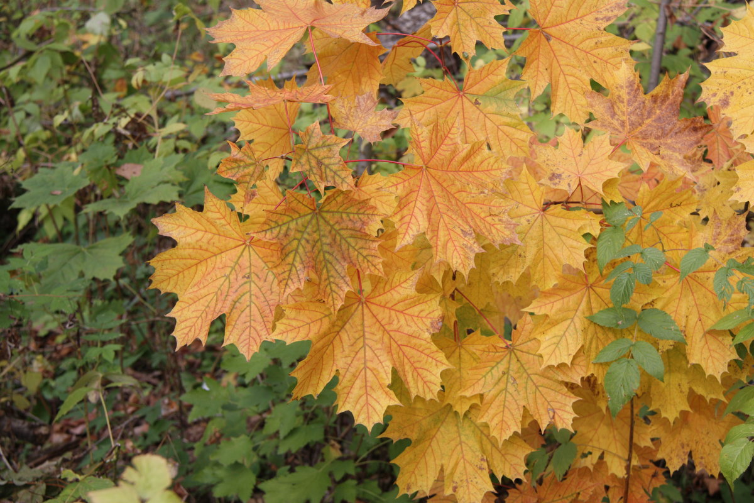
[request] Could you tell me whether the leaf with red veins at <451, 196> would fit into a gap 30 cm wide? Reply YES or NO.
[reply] YES
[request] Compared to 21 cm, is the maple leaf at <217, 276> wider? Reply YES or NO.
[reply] NO
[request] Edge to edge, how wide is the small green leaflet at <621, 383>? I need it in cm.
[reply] 3.1 cm
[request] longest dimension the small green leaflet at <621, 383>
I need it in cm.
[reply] 5.4 cm
